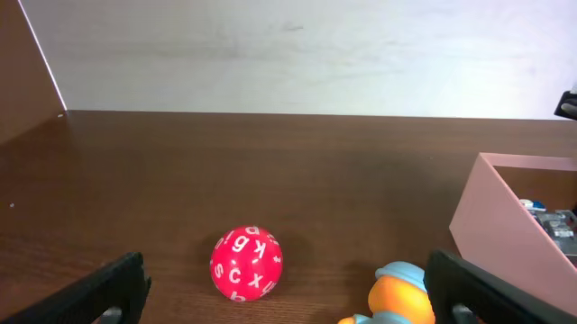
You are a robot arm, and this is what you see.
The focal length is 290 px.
Once the picture is given a quarter turn to the right, is the ball @ (245, 264) positioned higher or lower than the duck @ (401, 292)?
Answer:
Higher.
After mirroring the image left-to-right, on which side of the gripper, left or right, would the duck @ (401, 292) sit?
Answer:
Left.
